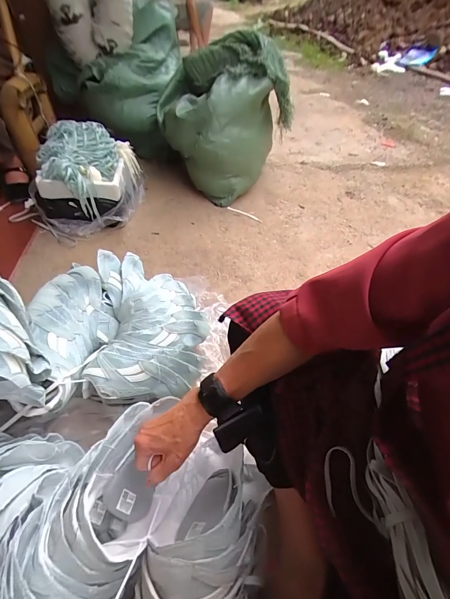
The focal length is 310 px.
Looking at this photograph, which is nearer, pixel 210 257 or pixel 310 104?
pixel 210 257

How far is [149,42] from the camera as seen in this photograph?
1158mm

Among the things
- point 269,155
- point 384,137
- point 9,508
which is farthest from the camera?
point 384,137

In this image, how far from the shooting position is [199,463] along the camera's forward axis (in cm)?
52.7

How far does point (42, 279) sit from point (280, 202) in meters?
0.962

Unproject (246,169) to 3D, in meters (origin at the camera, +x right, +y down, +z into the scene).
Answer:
(0.093, -0.555, 1.304)

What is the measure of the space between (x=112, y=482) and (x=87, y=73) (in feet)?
4.754

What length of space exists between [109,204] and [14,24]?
75.0 cm

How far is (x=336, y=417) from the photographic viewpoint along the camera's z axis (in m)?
0.359

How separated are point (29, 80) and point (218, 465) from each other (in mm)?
1440

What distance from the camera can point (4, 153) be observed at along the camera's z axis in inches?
41.60

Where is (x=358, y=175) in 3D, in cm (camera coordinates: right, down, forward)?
(68.0, -63.5, 155.6)

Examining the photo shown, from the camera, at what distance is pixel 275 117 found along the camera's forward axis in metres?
1.343

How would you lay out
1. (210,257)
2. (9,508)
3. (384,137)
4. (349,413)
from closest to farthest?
(349,413)
(9,508)
(210,257)
(384,137)

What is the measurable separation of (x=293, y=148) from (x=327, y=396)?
1694 mm

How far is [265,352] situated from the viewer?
0.379 m

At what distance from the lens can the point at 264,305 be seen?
0.448 m

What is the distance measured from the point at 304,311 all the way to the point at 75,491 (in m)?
0.383

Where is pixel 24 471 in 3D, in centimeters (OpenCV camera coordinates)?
(-32.6, 28.1, 49.7)

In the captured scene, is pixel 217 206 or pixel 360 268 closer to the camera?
pixel 360 268

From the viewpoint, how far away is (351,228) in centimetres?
124.0

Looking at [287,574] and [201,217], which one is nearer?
[287,574]

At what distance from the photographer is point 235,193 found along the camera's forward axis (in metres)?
1.266
